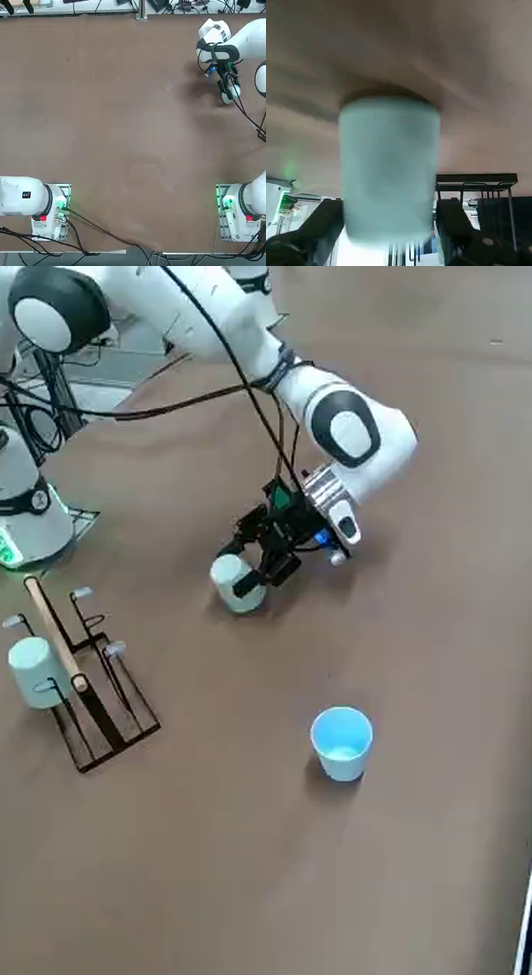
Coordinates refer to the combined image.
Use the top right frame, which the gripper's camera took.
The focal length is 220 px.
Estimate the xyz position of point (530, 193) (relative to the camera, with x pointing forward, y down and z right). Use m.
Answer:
(0.575, 0.168, 0.364)

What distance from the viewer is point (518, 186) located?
46.8 cm

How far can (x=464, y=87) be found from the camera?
127mm

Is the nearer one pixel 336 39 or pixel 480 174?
pixel 336 39

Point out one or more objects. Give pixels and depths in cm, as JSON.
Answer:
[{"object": "green cup", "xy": [390, 161], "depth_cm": 11.7}]

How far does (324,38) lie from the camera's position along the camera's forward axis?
0.319 feet

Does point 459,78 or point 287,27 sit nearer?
point 287,27

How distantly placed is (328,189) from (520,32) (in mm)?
663

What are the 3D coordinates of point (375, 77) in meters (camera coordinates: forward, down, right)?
(0.122, -0.031, -0.013)

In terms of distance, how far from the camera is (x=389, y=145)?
11.7 centimetres

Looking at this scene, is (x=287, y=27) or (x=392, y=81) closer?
(x=287, y=27)

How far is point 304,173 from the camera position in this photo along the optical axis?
1.360ft

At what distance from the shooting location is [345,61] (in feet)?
0.363

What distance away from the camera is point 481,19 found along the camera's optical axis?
83 mm

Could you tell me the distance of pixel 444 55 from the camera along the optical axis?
4.06 inches

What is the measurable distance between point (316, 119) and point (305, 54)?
80 millimetres

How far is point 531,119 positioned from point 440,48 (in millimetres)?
108

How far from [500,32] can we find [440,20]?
2.7 cm
